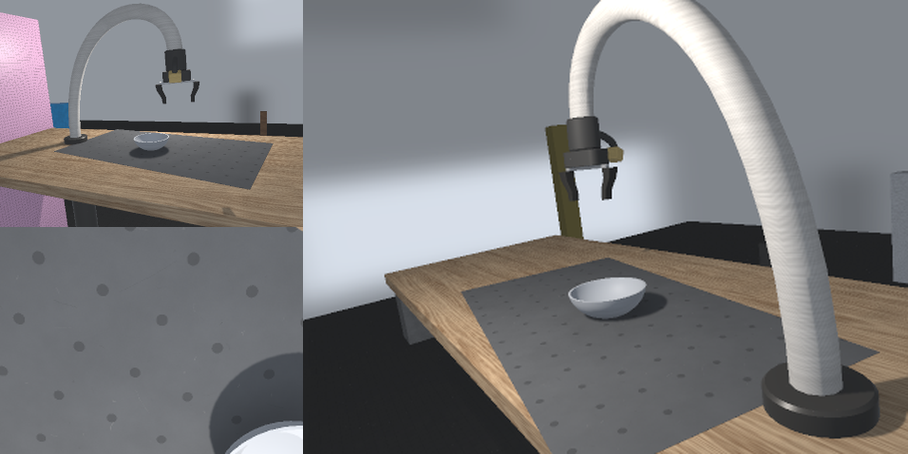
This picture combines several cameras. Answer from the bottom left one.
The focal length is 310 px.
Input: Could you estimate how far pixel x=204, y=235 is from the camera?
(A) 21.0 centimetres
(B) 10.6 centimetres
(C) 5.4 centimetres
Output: A
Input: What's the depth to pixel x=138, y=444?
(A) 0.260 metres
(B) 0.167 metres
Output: A
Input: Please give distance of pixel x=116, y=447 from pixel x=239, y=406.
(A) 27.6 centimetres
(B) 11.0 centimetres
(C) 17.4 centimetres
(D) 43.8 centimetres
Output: B
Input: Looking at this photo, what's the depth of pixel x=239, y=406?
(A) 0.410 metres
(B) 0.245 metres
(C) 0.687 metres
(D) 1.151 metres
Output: B
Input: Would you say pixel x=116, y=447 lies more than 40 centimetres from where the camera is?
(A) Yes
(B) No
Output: B
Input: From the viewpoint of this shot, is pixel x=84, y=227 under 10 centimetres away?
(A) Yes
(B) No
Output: B
